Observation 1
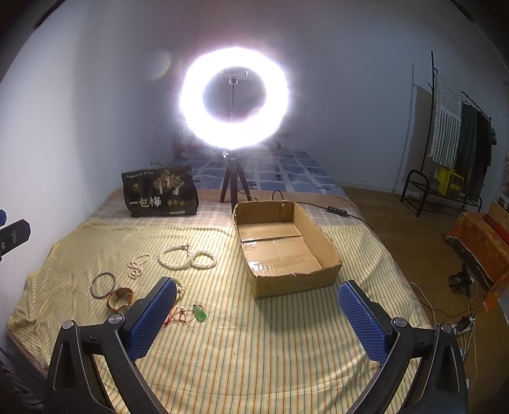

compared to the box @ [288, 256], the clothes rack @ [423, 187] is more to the right in this shot.
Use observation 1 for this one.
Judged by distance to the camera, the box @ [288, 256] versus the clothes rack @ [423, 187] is closer.
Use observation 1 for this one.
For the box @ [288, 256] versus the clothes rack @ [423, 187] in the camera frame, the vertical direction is down.
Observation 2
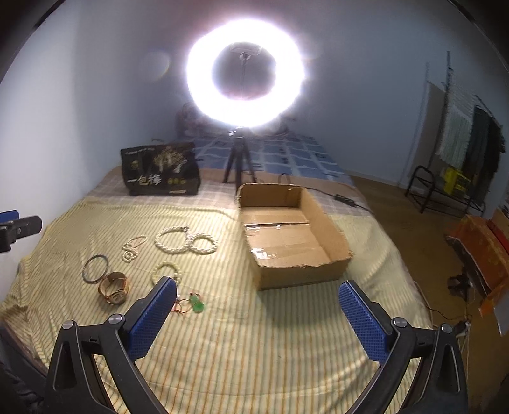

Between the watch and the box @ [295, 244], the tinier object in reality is the watch.
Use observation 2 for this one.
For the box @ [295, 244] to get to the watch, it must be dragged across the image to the left.
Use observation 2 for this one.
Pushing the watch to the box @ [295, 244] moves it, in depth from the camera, farther
